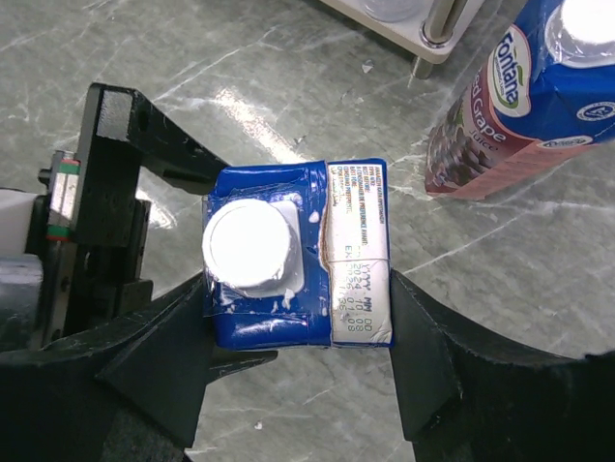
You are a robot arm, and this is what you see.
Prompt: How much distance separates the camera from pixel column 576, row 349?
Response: Approximately 36.1 cm

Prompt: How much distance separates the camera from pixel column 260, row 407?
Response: Approximately 38.2 cm

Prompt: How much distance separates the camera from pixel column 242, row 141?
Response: Approximately 40.5 cm

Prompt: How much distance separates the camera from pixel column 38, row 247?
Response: Approximately 13.9 cm

